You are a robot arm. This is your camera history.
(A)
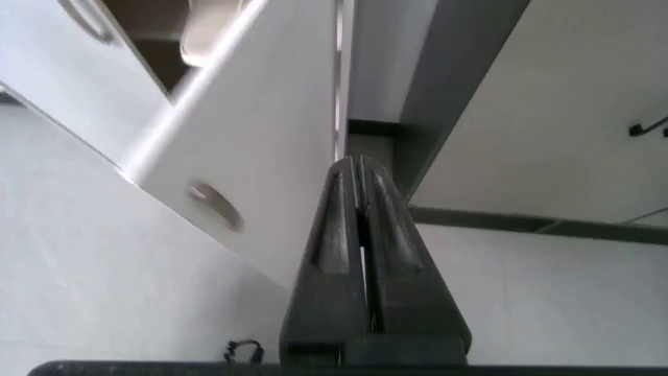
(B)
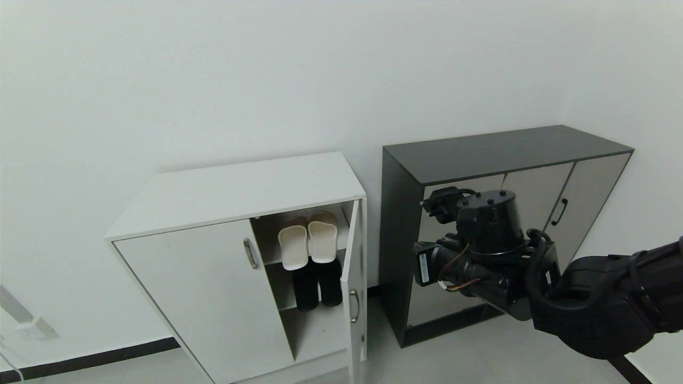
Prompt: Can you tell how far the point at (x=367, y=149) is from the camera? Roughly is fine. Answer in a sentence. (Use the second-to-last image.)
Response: It's 118 cm away.

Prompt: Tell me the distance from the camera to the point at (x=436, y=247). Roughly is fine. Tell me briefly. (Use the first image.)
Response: Roughly 106 cm from the viewpoint.

